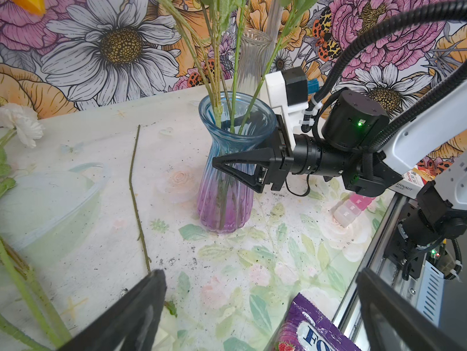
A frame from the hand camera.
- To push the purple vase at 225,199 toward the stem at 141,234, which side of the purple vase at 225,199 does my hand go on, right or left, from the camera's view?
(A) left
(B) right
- B
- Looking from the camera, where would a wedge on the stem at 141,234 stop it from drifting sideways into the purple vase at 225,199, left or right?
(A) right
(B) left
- A
